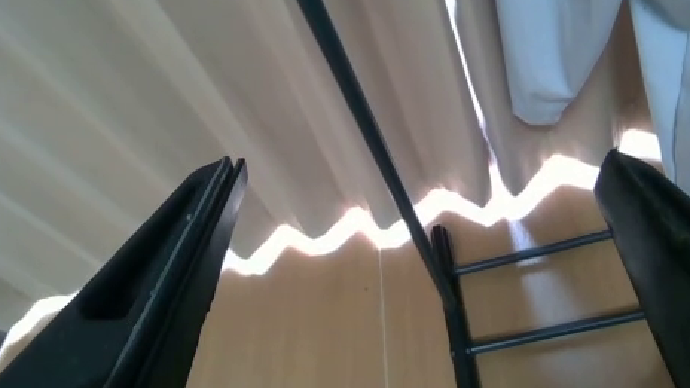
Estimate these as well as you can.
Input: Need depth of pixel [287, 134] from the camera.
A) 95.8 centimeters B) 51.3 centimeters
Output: A)
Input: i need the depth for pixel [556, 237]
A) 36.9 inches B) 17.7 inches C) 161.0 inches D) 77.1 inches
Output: A)
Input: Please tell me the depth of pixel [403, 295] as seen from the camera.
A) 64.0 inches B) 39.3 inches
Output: B)
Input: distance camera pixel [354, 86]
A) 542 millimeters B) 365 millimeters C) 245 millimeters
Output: A)
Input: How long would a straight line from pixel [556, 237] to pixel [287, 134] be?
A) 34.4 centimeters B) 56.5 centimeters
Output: B)
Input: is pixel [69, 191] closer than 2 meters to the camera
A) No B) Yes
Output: B)
